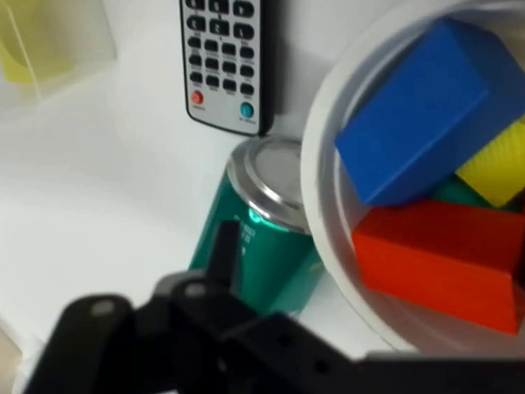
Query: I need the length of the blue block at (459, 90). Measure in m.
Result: approx. 0.064 m
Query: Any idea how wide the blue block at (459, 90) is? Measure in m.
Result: approx. 0.038 m
